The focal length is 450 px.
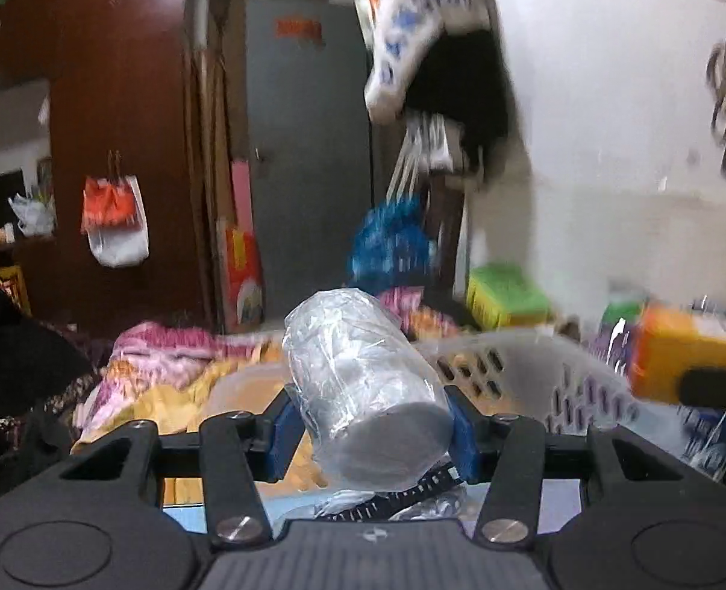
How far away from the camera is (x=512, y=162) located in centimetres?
130.4

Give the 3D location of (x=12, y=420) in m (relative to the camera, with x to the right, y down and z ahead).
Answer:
(-0.803, 0.286, 0.767)

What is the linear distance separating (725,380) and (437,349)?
0.237 meters

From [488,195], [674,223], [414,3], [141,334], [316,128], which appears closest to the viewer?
[674,223]

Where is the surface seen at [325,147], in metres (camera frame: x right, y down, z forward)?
(-0.224, -0.861, 2.525)

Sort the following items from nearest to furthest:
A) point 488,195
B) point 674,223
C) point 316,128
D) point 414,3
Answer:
point 674,223
point 414,3
point 488,195
point 316,128

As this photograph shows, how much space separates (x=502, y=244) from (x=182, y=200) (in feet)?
5.139

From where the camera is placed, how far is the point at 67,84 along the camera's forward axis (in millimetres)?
1738

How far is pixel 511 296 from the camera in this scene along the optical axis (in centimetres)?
121.8

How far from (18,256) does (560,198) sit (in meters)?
2.540

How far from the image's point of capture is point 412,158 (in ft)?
5.993

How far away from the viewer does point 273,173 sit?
2.479m

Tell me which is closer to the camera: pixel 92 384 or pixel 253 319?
pixel 92 384

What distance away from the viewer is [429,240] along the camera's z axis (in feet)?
5.542

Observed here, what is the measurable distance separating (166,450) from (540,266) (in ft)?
4.207

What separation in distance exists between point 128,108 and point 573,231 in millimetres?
2049

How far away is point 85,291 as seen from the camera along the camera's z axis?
207.9cm

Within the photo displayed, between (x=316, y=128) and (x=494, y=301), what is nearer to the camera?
(x=494, y=301)

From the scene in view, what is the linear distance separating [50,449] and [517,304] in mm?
1219

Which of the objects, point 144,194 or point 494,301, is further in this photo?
point 144,194

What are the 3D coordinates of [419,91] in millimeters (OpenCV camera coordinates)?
(153, -564, 1149)

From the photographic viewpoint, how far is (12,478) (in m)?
0.634

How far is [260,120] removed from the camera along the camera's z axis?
7.742ft
